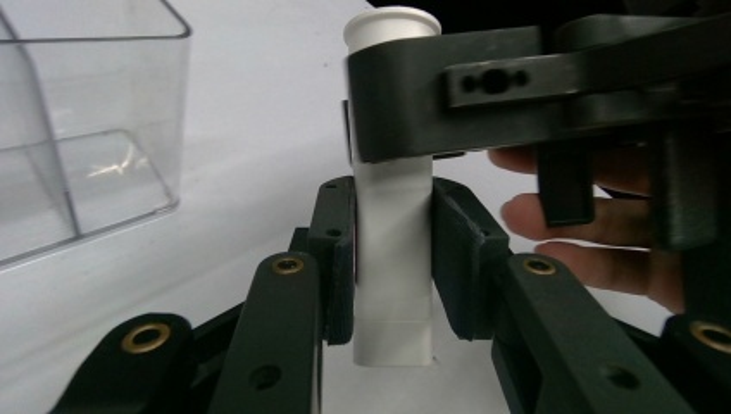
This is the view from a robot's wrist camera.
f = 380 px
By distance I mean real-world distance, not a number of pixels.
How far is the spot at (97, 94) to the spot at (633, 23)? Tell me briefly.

roughly 14.0 cm

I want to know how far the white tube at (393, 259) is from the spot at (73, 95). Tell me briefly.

Around 10.0 cm, point to point.

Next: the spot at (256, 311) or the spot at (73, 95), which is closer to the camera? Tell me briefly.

The spot at (256, 311) is closest.

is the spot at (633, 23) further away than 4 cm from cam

yes

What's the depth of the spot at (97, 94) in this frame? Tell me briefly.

Roughly 10.9 cm.

